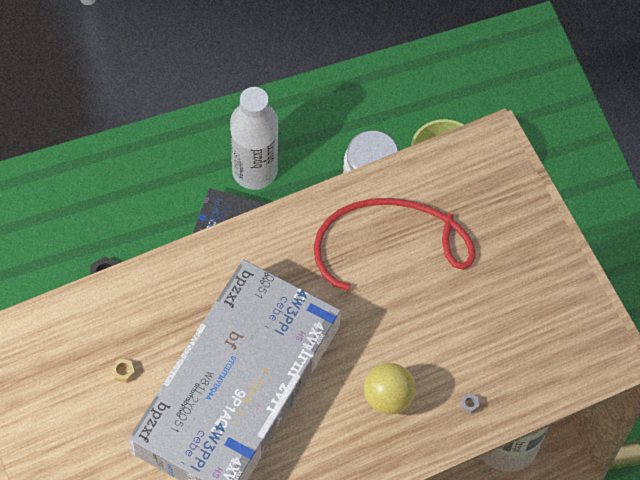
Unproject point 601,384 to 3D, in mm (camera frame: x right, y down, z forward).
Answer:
(222, 114, 1424)

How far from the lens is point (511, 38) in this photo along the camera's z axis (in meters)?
2.153

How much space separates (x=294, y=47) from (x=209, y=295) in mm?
1627

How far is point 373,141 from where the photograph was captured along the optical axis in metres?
1.927

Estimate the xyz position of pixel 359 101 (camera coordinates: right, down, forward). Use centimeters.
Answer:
(4.6, -16.2, 211.0)

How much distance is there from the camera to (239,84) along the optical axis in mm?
2998

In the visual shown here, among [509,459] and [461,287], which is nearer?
[461,287]

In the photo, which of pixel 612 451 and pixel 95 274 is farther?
pixel 612 451

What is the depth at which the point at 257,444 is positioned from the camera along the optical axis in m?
1.356

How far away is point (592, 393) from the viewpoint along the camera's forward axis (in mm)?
1420

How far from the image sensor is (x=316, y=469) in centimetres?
138.8

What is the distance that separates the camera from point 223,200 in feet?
6.613

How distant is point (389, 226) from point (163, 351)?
21.2 centimetres

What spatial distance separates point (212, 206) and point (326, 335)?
0.636 m

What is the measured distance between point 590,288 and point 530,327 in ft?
0.201

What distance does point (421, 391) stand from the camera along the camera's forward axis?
1417 millimetres

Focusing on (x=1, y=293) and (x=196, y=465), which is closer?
(x=196, y=465)
